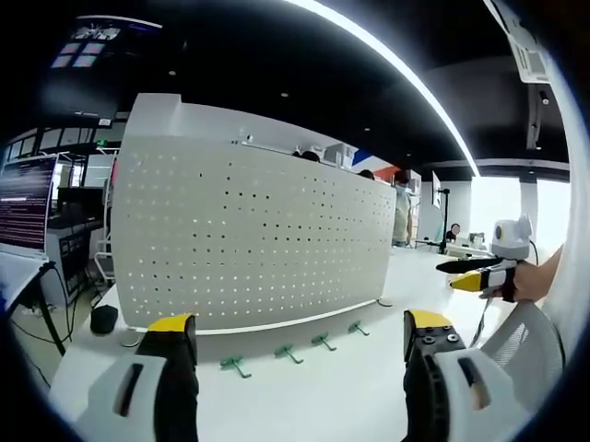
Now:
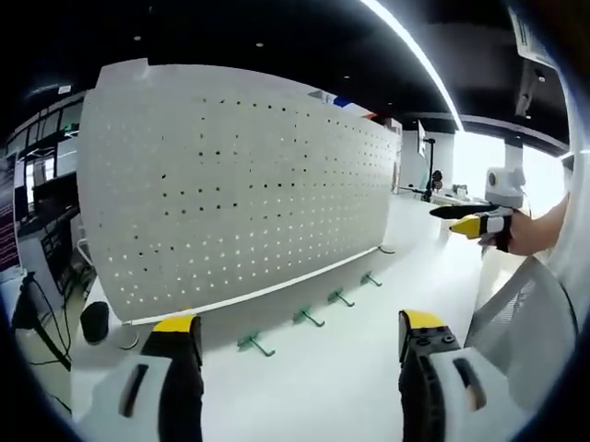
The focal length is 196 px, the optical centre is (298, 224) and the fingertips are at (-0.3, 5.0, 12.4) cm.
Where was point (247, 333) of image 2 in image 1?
[231, 356]
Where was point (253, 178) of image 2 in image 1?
[266, 231]
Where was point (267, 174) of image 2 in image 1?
[279, 229]
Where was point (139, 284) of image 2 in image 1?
[149, 300]
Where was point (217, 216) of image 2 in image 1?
[227, 257]
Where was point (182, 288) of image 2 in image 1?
[184, 311]
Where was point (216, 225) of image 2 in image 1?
[224, 264]
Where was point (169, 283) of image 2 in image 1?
[174, 304]
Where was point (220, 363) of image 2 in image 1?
[203, 376]
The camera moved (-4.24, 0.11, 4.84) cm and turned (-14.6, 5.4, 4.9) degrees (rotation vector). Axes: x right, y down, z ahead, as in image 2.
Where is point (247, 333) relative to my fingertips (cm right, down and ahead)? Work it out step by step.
In image 1: (231, 356)
Lens distortion: too large to triangulate
Depth by eye ~ 25.9 cm
Right of the camera ~ -7.7 cm
Down from the camera ~ 16.6 cm
Offset = (right, down, depth) - fingertips = (-7.7, 16.6, 25.9) - (-0.3, 5.0, 12.4) = (-7.4, 11.6, 13.5) cm
Between the fingers? no
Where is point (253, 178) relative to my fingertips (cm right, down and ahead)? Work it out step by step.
In image 1: (266, 231)
Lens distortion: small
With the camera's turn undone = (266, 231) rotated by (14.6, -5.4, -4.9) degrees = (244, 184)
Shift in x = 244 - 253 = -9 px, too small to triangulate
Depth by eye ~ 28.6 cm
Right of the camera ~ -6.7 cm
Down from the camera ~ -7.1 cm
Offset = (right, down, depth) - fingertips = (-6.7, -7.1, 28.6) - (-0.3, 5.0, 12.4) = (-6.4, -12.1, 16.2) cm
Between the fingers? no
